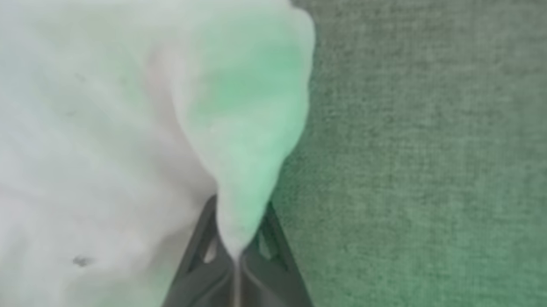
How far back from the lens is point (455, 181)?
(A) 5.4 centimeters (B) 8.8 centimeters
(B)
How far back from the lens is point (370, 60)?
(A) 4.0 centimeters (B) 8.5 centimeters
(B)
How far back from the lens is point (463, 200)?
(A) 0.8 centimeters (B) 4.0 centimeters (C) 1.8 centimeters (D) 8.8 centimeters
(D)
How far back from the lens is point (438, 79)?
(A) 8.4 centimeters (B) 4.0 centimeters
(A)
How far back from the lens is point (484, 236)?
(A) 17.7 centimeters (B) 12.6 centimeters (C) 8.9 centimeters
(C)
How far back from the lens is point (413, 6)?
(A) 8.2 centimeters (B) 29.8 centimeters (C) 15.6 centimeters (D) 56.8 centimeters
(A)
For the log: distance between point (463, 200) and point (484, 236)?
0.8 centimeters
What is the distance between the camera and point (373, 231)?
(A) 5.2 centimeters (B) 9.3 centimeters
(B)
